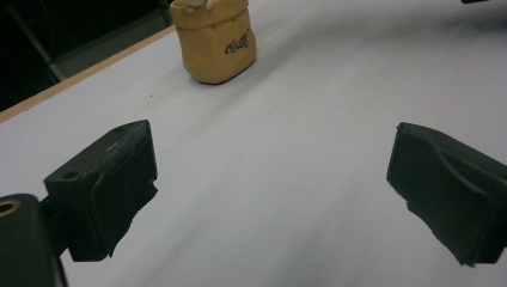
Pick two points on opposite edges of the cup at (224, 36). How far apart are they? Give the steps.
Actual span ≈ 7.5 cm
Edges: (181, 45), (251, 31)
Span in pixels = √((251 − 181)² + (45 − 31)²) = 71 px
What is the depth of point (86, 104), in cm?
30.7
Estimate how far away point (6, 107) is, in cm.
127.9
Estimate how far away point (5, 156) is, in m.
0.257
